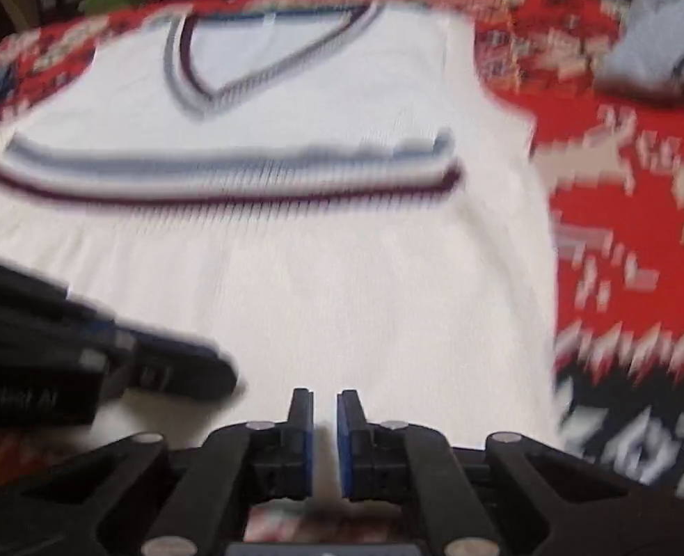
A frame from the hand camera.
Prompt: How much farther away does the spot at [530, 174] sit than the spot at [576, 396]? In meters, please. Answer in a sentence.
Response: The camera's distance to the spot at [530, 174] is greater than its distance to the spot at [576, 396] by 0.071 m.

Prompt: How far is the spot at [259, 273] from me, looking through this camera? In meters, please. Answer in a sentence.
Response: From the lens, the spot at [259, 273] is about 0.221 m away.

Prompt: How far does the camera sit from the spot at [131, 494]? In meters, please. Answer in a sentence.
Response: The camera is separated from the spot at [131, 494] by 0.068 m.

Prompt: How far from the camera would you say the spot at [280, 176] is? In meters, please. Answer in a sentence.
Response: The distance between the camera and the spot at [280, 176] comes out to 0.268 m.

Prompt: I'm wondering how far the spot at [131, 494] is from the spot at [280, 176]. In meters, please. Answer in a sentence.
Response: The segment joining the spot at [280, 176] and the spot at [131, 494] has a length of 0.218 m.

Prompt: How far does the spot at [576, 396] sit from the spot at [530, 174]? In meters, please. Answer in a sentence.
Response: From the spot at [530, 174] to the spot at [576, 396] it is 0.124 m.

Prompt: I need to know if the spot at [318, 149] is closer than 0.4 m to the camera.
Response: Yep.

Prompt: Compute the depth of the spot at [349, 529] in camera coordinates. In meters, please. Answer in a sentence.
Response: The distance between the camera and the spot at [349, 529] comes out to 0.156 m.

